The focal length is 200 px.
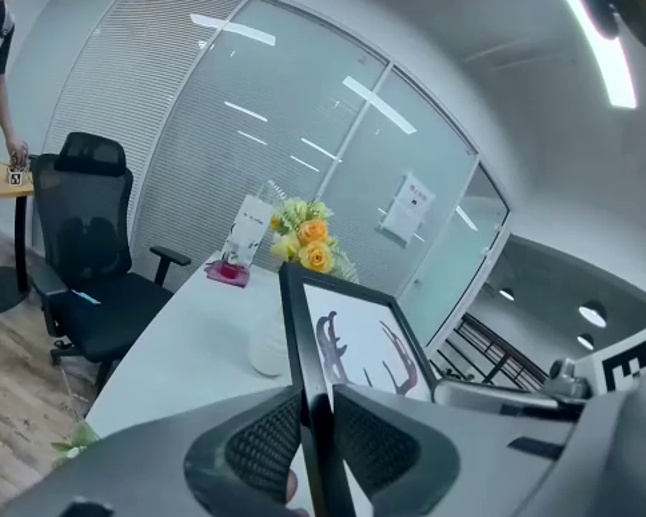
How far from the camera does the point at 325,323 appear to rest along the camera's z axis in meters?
0.132

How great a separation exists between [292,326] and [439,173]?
1.793 meters

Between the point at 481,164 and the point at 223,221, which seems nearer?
the point at 223,221

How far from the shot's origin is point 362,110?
1.189m

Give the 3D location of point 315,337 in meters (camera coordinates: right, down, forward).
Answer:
(-0.004, 0.050, 0.122)

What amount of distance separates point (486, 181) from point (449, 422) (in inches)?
93.64

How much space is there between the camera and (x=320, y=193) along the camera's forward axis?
1.274 metres

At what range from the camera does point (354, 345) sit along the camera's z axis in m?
0.131

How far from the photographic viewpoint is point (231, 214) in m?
1.180

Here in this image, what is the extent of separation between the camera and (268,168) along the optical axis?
45.82 inches

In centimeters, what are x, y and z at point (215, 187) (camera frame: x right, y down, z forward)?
(-64.1, -44.1, 111.3)

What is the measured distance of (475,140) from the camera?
1464 millimetres

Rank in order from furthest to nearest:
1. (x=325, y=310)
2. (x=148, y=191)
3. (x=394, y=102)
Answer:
(x=394, y=102), (x=148, y=191), (x=325, y=310)

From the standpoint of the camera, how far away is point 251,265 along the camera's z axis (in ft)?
2.773

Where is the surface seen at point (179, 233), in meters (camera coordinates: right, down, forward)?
(-0.907, -0.182, 1.120)

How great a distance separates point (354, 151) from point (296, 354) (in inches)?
54.92

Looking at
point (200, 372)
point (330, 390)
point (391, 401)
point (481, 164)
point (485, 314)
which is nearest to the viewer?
point (391, 401)

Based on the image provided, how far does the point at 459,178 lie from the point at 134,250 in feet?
8.356

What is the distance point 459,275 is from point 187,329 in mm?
2300

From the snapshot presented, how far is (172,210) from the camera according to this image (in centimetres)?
107.3

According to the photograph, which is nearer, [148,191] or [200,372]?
[200,372]

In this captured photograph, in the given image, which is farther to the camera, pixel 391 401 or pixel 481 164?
pixel 481 164

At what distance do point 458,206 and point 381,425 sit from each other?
2041mm
